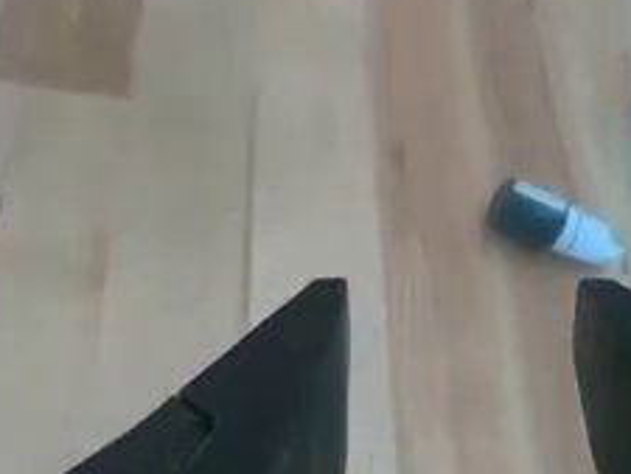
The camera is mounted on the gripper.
Q1. What's the z-distance of the spot at pixel <534, 394> from the camera? Round it. Spell it out.
A1. Twenty-nine centimetres.

Q2. What's the z-distance of the dropper at <556, 220> from the camera? Round it. Spell it out.
A2. Thirty-one centimetres.

Q3. What's the z-distance of the spot at pixel <323, 82> from the camera? Round it. Spell it out.
A3. Thirty-four centimetres.

Q4. What's the z-distance of the spot at pixel <562, 225> from the camera? Round it. Spell it out.
A4. Thirty-one centimetres.

Q5. What's the z-distance of the spot at pixel <54, 427> from the camera? Round it. Spell it out.
A5. Twenty-five centimetres.

Q6. What's the z-distance of the spot at pixel <284, 85> from the camera? Round it. Spell it out.
A6. Thirty-three centimetres.

Q7. How far does the spot at pixel <200, 248> sit from the dropper at <556, 220>? Round it. Spell it out.
A7. Twelve centimetres.

Q8. Which of these two is further from the camera: the spot at pixel <480, 57>, the spot at pixel <200, 248>?
A8. The spot at pixel <480, 57>.

